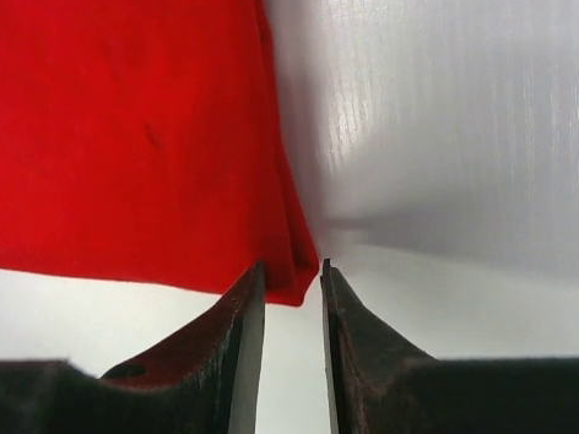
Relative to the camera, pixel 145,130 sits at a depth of 15 centimetres.
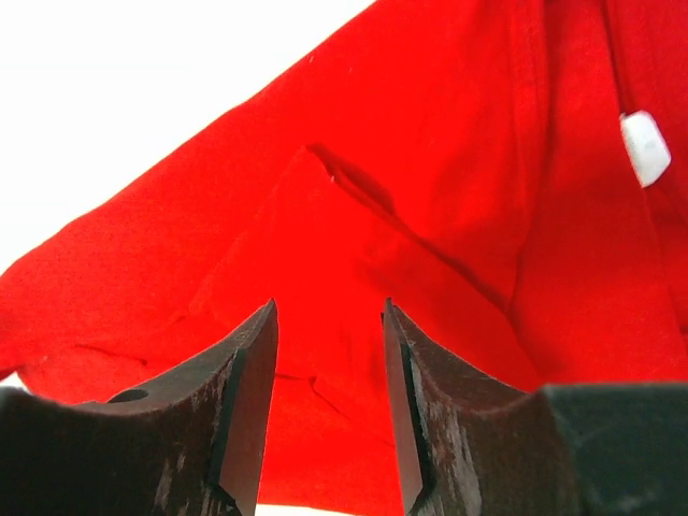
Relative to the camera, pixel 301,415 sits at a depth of 27 centimetres.
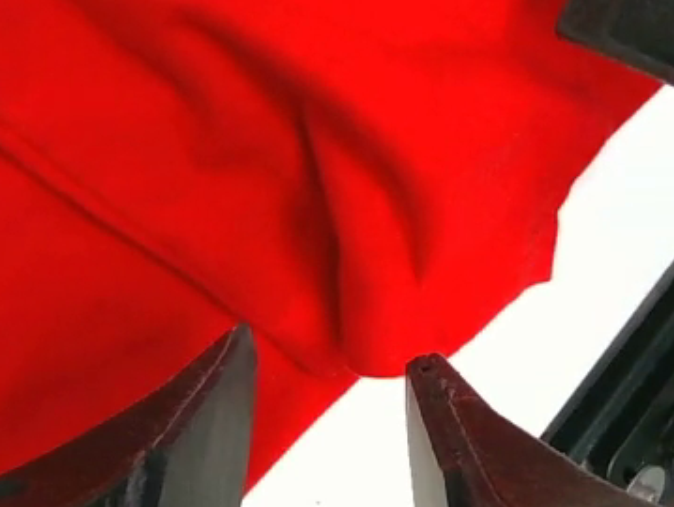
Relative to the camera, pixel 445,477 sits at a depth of 9 centimetres.
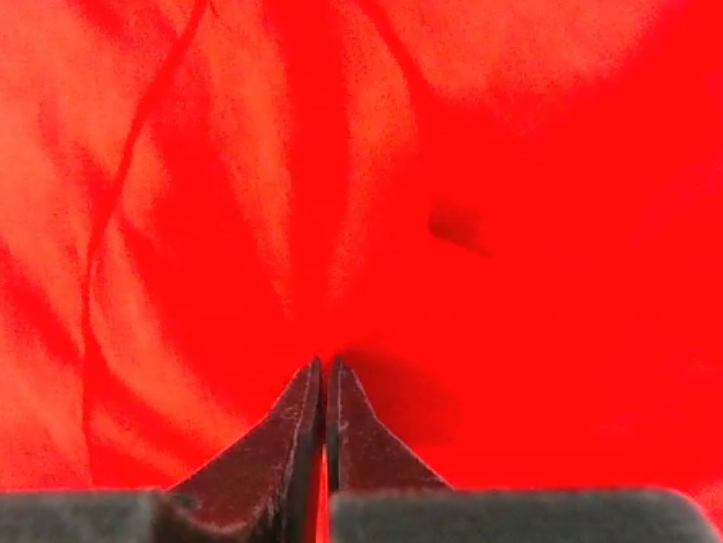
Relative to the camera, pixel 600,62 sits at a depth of 12 centimetres.
